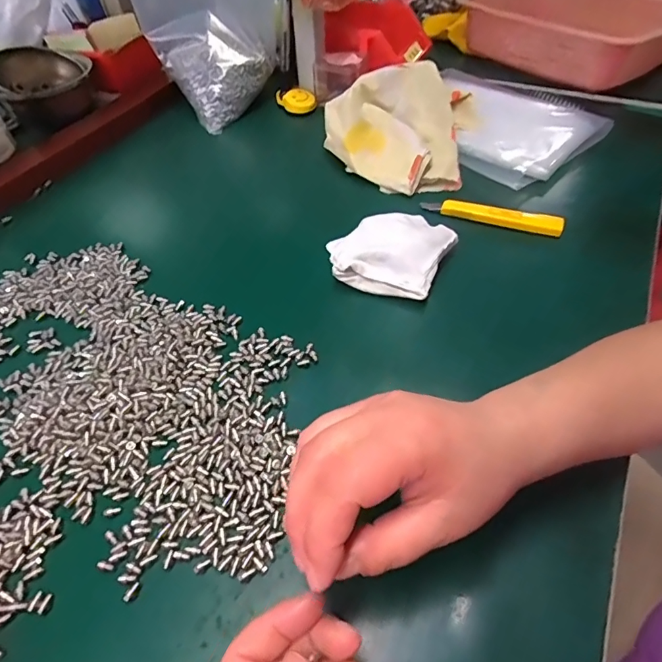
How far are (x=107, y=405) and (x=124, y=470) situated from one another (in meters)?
0.048

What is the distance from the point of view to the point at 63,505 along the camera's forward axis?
0.285m

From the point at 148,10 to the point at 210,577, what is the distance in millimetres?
626

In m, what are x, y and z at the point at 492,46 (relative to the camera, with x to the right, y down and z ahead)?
(0.245, -0.431, 0.689)

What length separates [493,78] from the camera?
0.660 metres

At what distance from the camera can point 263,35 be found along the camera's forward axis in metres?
0.576

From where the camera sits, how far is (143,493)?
0.943 feet

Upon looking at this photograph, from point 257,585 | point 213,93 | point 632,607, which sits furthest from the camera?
point 213,93

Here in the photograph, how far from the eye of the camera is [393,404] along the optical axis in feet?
0.679

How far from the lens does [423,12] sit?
0.803 m

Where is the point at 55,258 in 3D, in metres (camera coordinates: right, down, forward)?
(-0.263, -0.069, 0.434)

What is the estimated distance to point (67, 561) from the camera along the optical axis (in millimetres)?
264

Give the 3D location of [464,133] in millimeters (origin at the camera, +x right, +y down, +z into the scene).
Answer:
(156, -232, 533)

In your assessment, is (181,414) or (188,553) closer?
(188,553)

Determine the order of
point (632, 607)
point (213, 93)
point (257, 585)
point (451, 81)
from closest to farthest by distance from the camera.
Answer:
1. point (257, 585)
2. point (632, 607)
3. point (213, 93)
4. point (451, 81)

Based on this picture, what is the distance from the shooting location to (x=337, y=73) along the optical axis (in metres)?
0.585

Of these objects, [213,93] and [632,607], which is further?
[213,93]

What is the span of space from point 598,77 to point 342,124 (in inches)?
14.86

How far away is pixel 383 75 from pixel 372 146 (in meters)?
0.086

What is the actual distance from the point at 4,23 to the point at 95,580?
711 mm

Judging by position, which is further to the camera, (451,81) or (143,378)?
(451,81)

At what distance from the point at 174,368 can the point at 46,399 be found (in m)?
0.092

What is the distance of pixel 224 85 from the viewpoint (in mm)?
578
